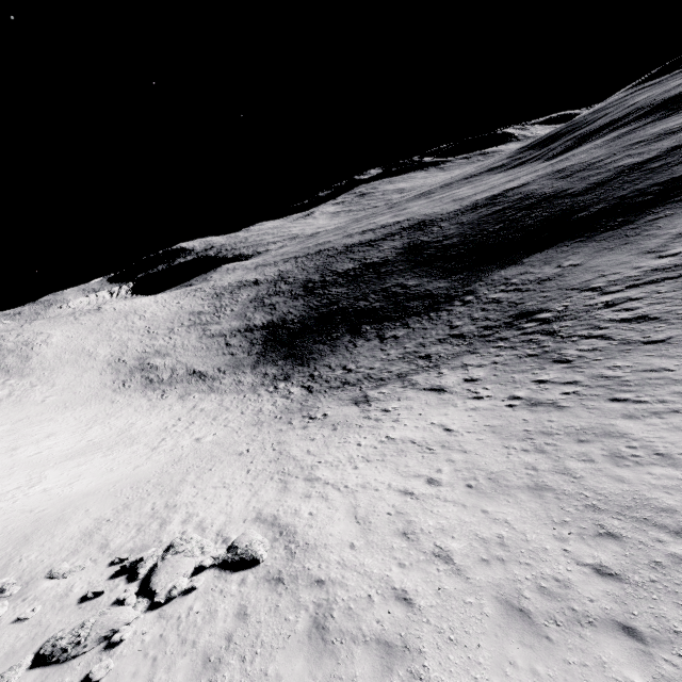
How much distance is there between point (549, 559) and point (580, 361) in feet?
39.7

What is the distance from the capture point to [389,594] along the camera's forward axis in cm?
786

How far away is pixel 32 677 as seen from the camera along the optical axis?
810 cm

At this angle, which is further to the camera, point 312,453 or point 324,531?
point 312,453

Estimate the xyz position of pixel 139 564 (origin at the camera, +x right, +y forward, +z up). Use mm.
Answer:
(-6875, 11609, -7601)

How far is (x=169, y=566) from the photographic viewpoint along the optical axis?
10758mm

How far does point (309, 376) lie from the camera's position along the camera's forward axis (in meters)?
38.2

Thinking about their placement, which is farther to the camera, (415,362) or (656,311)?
(415,362)

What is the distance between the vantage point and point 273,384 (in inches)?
1604

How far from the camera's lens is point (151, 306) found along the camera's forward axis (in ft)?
261

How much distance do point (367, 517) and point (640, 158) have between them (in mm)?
62323

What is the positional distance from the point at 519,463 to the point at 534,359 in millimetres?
9671

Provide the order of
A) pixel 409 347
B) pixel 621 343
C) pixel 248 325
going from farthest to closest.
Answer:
pixel 248 325 > pixel 409 347 > pixel 621 343

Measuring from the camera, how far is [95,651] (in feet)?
27.8

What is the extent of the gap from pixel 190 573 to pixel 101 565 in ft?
15.3

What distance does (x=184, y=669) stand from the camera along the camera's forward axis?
7.35m

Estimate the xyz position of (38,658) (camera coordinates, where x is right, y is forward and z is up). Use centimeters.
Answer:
(-761, 859, -798)

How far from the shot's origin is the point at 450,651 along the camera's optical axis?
621 centimetres

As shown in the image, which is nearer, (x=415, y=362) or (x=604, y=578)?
(x=604, y=578)

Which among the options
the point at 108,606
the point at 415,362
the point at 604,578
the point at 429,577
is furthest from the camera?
the point at 415,362

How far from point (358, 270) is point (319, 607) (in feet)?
205

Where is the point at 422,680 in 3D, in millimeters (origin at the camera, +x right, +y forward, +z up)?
(1404, 5875, -5847)

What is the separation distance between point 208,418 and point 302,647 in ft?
97.8
